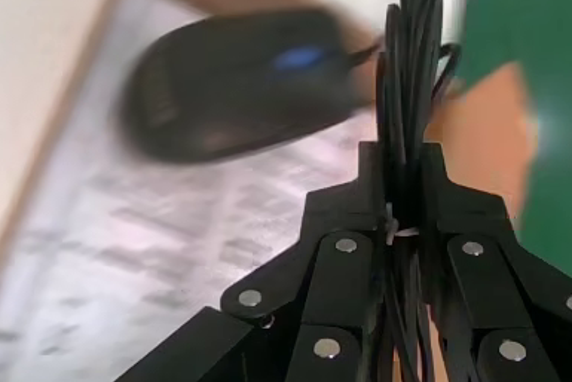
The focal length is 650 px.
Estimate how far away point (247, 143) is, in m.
0.29
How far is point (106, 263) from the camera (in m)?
0.28
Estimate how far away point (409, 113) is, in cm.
15.3
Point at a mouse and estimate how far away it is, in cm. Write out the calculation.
Location: (234, 82)
Edges: (229, 16), (266, 147)
Size in the image = √((266 − 229)² + (147 − 16)²) = 136 px
Real size ≈ 6.0 cm
Depth = focal length × real size / size in the image = 650 × 6.0 / 136 = 28.7 cm
